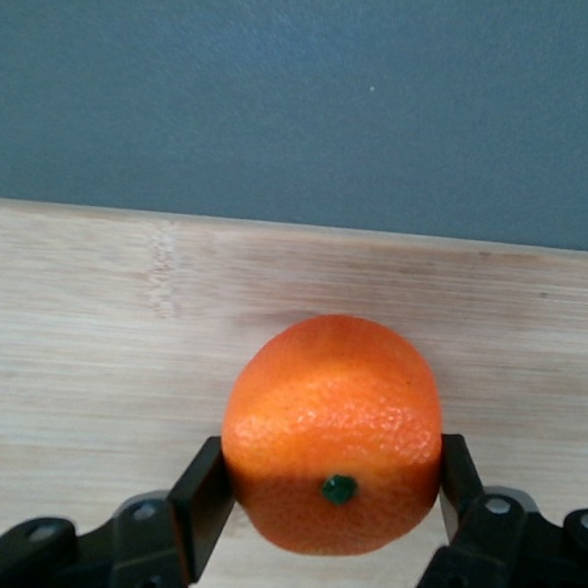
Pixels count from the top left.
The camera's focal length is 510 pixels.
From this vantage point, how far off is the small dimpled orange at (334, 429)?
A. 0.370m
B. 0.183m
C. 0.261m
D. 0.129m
D
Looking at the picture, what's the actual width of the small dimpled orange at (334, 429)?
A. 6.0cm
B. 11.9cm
A
